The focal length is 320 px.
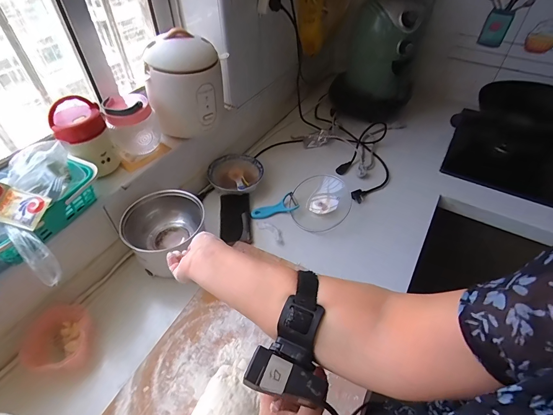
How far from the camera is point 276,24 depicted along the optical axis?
0.864 m

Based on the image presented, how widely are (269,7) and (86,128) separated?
0.541m

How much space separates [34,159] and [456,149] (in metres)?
1.067

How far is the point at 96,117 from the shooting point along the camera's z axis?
0.634 metres

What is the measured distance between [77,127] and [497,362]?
2.344 ft

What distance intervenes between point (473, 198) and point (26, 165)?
3.462ft

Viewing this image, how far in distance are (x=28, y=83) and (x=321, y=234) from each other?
72.2 cm

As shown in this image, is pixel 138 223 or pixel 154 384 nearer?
pixel 154 384

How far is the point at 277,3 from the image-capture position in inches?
32.53

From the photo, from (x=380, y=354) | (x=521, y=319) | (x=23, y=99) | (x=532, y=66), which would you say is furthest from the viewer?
(x=532, y=66)

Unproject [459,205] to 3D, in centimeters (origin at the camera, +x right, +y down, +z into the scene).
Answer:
(52.5, -0.7, 90.5)

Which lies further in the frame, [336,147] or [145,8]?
[336,147]

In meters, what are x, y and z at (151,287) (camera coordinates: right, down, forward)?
(-0.341, 0.218, 0.864)

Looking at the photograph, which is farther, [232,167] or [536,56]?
[536,56]

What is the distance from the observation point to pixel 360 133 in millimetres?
1091

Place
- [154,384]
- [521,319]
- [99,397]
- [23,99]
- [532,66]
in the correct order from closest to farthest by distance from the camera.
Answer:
[521,319], [154,384], [23,99], [99,397], [532,66]

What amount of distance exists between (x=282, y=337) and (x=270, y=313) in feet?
0.082

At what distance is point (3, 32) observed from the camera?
60.7 centimetres

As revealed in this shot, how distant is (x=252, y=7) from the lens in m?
0.825

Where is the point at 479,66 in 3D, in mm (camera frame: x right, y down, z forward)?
(836, -579, 1302)

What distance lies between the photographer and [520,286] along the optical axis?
0.639 ft

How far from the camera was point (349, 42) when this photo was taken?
101.5 cm

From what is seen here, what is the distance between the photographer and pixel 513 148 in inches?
38.39
